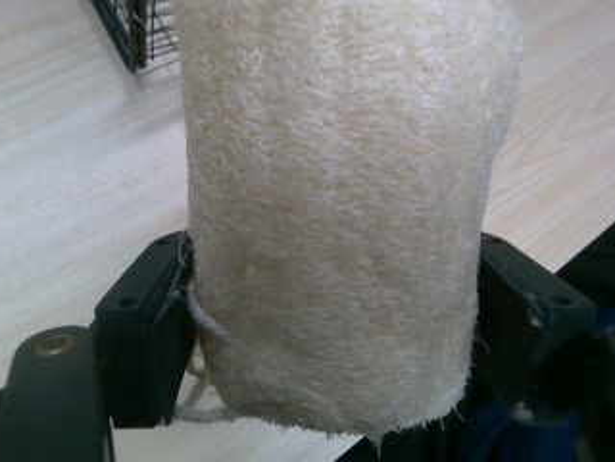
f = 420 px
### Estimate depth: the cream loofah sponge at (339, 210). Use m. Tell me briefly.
Around 0.061 m.

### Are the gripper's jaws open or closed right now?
The jaws are spread open, with something held between them.

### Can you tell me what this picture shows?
A cream, fibrous loofah sits between the black jaws of a gripper, above a pale wood-grain surface with part of a dark wire object at the top left.

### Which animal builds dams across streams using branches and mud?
Beavers build dams out of branches and mud.

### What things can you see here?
I can see a cream loofah with a cord, black gripper jaws, part of a dark wire frame, a light wood-grain surface and some dark material at the lower right.

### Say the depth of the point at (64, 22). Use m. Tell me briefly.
Roughly 0.174 m.

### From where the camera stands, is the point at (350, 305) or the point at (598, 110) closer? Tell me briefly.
The point at (350, 305), I think.

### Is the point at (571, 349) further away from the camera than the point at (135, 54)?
nope

